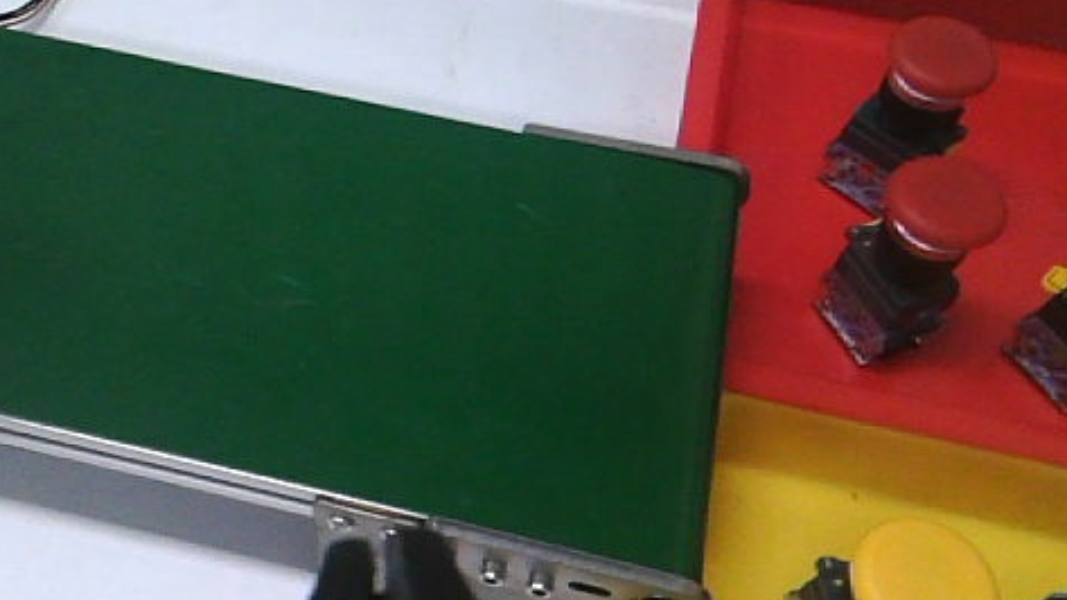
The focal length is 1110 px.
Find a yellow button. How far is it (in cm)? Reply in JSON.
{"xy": [923, 587], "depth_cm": 29.3}
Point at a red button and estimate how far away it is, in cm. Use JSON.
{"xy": [944, 199], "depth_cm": 36.1}
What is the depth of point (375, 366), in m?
0.338
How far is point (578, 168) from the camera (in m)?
0.379
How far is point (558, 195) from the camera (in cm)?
37.3
